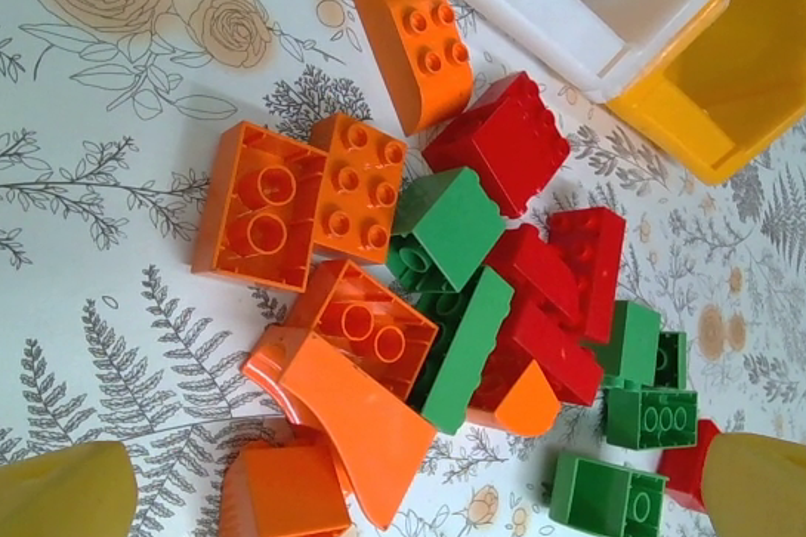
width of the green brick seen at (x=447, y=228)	4.1 centimetres
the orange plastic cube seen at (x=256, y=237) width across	3.4 centimetres
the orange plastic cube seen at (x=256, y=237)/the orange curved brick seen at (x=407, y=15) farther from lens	The orange curved brick
